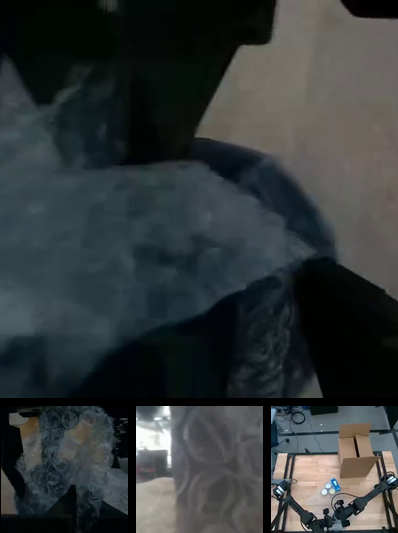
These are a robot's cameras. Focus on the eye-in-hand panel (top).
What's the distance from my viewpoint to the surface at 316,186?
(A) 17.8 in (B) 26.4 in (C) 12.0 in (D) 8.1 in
D
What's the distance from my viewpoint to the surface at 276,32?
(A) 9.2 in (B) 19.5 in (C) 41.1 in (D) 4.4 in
A
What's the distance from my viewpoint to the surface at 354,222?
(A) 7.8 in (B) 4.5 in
A
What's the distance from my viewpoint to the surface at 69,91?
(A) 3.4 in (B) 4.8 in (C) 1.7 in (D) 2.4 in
A
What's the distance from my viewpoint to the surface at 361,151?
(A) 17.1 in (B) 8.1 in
B
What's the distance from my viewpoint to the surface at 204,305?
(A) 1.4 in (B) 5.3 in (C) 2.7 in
C
